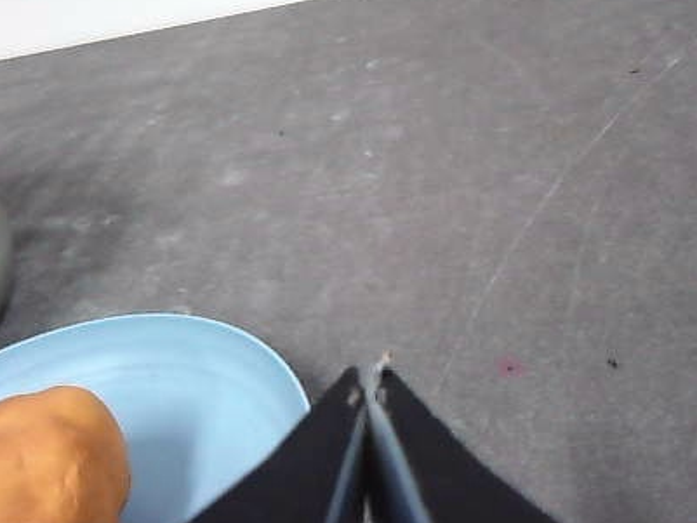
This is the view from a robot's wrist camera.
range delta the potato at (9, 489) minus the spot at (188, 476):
-0.062m
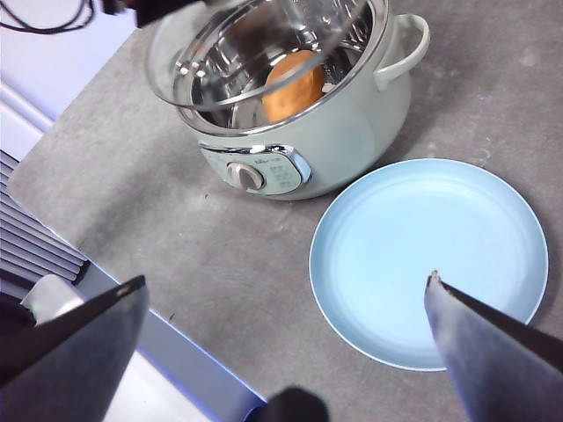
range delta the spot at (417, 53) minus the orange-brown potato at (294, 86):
-0.075m
